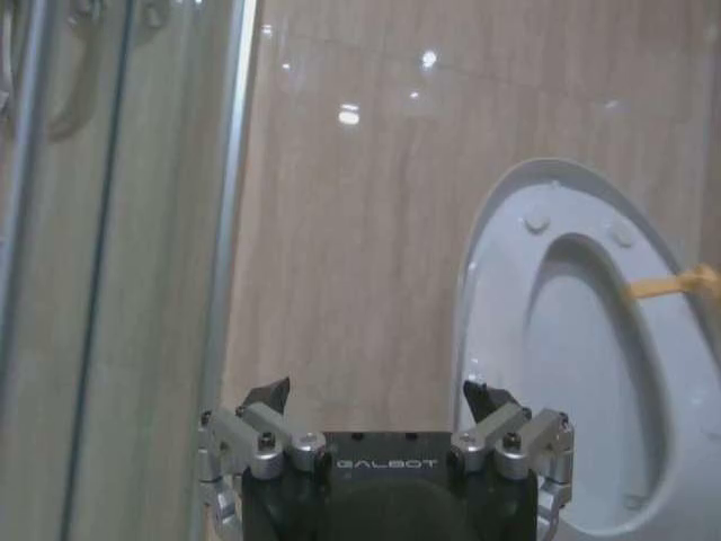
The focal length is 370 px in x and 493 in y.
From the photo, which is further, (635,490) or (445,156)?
(445,156)

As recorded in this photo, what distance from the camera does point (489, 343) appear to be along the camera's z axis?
48.7 centimetres

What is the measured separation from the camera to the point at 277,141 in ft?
2.696

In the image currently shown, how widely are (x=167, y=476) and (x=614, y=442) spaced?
742 millimetres

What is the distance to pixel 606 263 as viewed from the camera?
1.800 ft

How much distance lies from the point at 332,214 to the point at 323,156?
0.343ft

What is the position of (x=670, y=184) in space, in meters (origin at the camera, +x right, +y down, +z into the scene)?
(0.728, -0.156, 0.849)

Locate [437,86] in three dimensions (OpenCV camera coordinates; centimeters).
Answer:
(17.6, -32.9, 85.6)

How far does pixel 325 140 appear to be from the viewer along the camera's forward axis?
32.64 inches

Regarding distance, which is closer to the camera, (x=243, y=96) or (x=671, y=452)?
(x=671, y=452)

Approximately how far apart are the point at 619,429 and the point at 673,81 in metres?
0.736

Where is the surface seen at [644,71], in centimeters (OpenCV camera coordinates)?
(69.2, -36.9, 88.1)

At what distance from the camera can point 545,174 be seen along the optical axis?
61.5 cm

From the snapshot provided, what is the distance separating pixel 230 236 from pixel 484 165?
579mm

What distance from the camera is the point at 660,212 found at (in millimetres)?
838

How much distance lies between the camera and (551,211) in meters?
0.559

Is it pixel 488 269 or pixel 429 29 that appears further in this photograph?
pixel 429 29

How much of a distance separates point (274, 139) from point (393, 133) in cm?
27.2

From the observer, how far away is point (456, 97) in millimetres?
855

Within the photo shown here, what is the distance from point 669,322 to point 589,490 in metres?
0.212

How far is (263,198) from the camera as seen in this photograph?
0.803 metres
